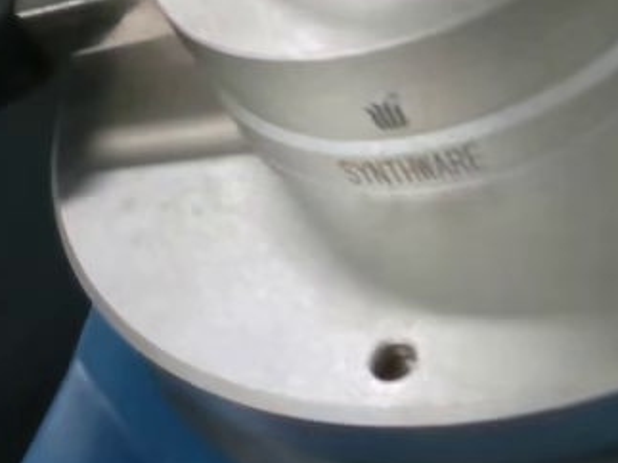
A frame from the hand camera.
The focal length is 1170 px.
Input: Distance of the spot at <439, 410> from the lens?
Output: 0.139 metres
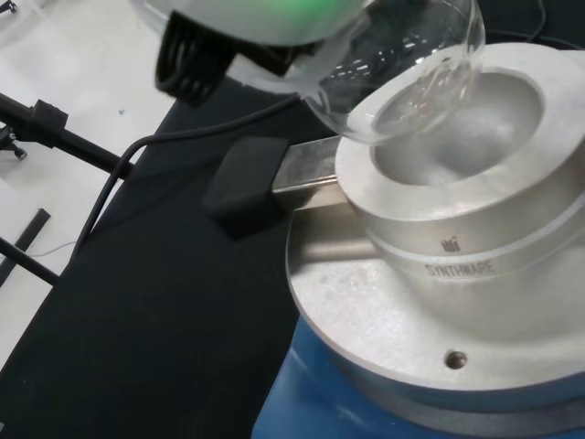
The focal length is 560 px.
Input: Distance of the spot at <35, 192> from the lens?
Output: 2.887 metres
